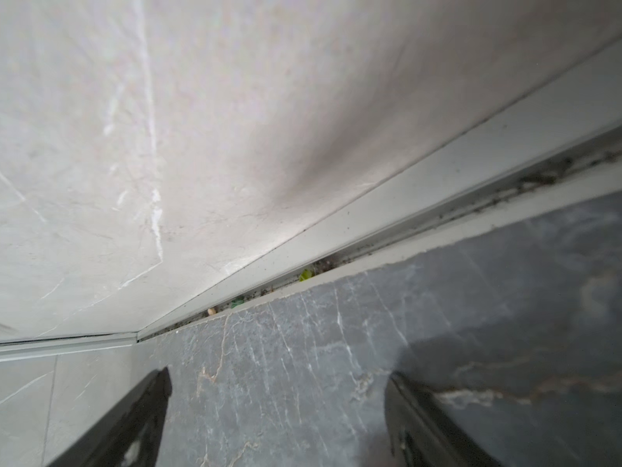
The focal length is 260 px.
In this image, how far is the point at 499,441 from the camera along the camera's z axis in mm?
79

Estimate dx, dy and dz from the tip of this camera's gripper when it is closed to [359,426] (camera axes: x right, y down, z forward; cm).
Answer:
(3.3, 2.4, 1.8)

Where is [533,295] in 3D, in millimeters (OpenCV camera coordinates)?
(58, 15, 77)

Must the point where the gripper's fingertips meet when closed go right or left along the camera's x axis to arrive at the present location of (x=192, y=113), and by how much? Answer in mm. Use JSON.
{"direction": "left", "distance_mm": 24}

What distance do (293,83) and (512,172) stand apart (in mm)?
77

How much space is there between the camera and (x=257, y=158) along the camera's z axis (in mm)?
102

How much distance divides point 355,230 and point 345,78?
2.98 inches

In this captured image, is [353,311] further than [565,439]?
Yes

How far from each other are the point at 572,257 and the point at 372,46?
0.230ft

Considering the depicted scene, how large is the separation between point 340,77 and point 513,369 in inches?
3.53

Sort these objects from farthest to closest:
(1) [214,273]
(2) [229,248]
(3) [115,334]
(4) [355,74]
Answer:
(3) [115,334], (1) [214,273], (2) [229,248], (4) [355,74]

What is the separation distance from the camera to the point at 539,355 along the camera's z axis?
7.5cm

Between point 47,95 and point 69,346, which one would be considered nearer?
point 47,95

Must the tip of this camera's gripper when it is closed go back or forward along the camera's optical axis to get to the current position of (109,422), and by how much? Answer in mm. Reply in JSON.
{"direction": "back", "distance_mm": 31}

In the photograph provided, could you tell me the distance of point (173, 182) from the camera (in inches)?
4.15

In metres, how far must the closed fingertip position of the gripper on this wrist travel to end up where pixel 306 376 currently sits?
0.049

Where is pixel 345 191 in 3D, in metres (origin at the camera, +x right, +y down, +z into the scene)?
(0.016, -0.020, 0.134)

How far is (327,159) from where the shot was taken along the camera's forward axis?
0.360ft

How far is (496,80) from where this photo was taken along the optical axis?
0.087 meters

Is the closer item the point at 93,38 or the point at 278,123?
the point at 93,38

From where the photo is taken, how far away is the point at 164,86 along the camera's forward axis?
0.068 meters

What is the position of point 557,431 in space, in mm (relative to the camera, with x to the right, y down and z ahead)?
(59, 45, 72)

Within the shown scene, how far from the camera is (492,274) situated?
0.276ft

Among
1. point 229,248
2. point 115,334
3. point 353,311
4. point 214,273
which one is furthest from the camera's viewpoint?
point 115,334

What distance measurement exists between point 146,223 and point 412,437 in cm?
14.3

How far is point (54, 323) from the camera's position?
0.367 meters

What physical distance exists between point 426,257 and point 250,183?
76 mm
